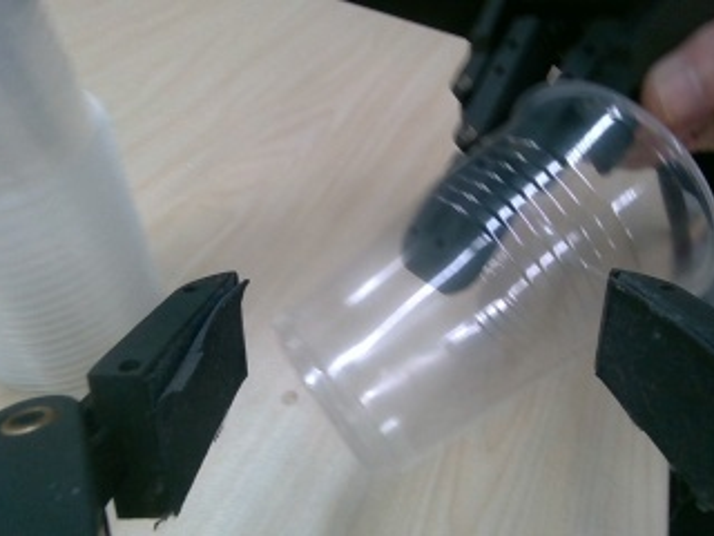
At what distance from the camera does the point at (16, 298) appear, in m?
0.150 metres
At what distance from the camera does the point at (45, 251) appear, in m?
0.143 metres
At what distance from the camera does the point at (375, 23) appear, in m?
0.459 metres
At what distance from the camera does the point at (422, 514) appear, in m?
0.172 metres
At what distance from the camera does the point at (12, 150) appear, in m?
0.125 metres
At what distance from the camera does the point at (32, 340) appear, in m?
0.165 metres
